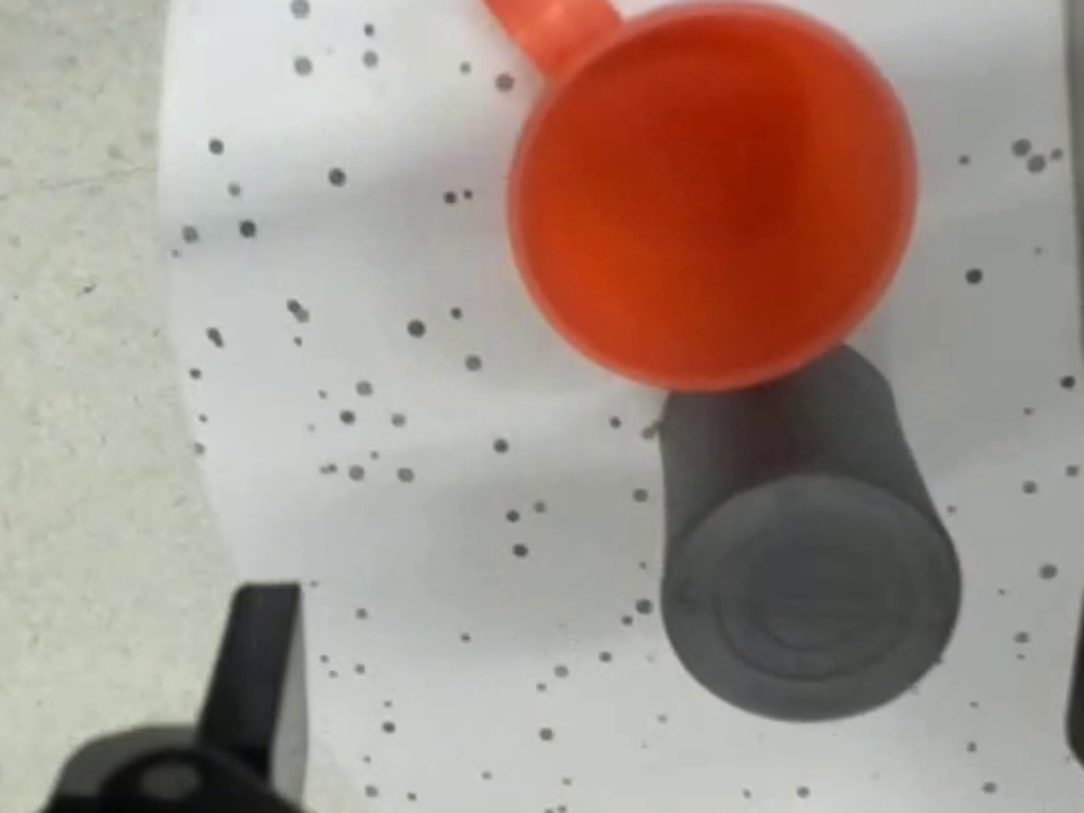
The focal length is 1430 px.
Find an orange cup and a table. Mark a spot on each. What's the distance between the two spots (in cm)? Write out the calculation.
Orange cup: pixel (710, 199), depth ~ 24.2 cm
Table: pixel (449, 535), depth ~ 28.2 cm
Difference in the image plane ~ 7.4 cm
Depth difference = 28.2 - 24.2 = 4.0 cm
Distance = sqrt(difference in the image plane**2 + depth difference**2) = sqrt(7.4**2 + 4.0**2) = 8.4 cm
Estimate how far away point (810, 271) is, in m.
0.222
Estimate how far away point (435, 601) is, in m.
0.289
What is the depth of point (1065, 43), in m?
0.228
